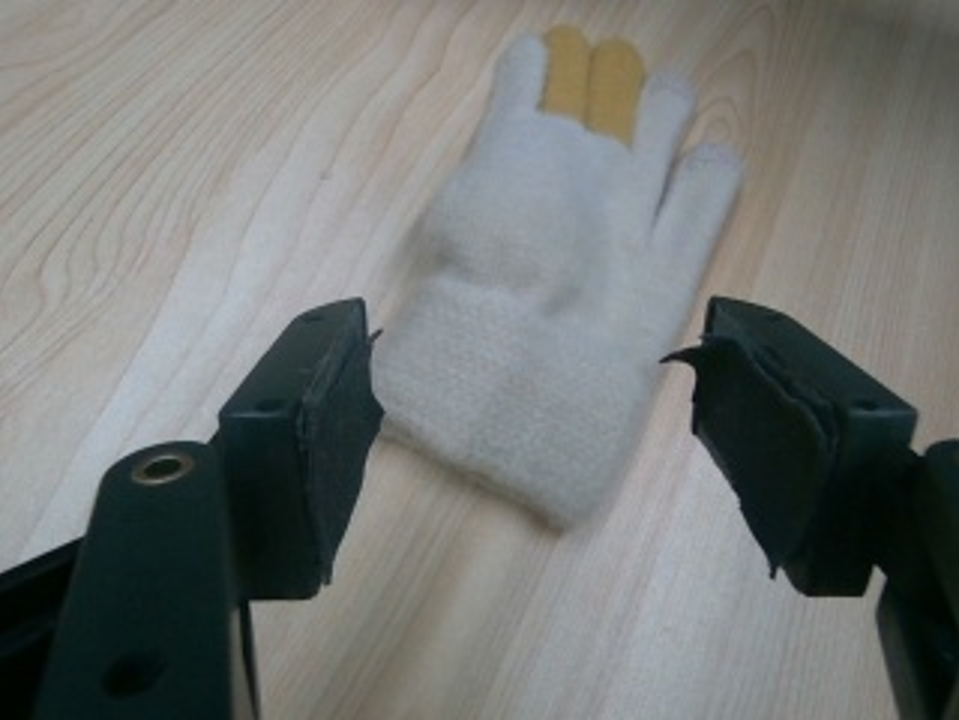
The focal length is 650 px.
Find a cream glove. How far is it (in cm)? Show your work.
Position in the image: (567, 235)
Edges: (423, 217), (682, 320)
Span in the image = sqrt((682 - 423)^2 + (320 - 217)^2) = 279 px
True span: about 9.3 cm
Distance from the camera = focal length * true span / span in the image = 650 * 9.3 / 279 = 21.7 cm
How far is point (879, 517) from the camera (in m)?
0.077
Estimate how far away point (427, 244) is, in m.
0.216
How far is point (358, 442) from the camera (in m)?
0.097
